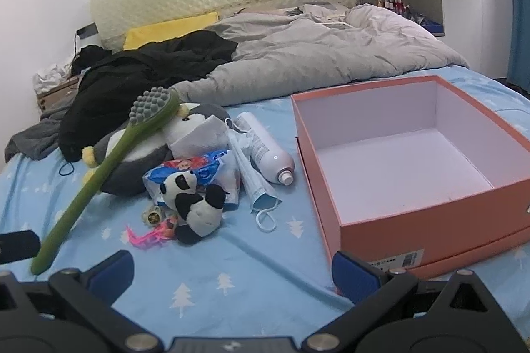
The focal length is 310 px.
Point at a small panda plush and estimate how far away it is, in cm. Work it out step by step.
Location: (181, 182)
Edges: (163, 201), (193, 173)
Apparent span = √((193 - 163)² + (201 - 173)²) = 41 px
True span ≈ 6.2 cm
Depth = focal length × true span / apparent span = 310 × 6.2 / 41 = 46.9 cm
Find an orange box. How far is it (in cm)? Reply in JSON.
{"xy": [419, 180], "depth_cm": 44.7}
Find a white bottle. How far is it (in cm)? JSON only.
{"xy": [275, 165], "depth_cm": 51.3}
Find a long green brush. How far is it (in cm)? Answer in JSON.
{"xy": [157, 106], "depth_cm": 57.4}
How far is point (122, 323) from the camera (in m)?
0.061
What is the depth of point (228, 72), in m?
0.809
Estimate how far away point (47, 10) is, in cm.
183.1
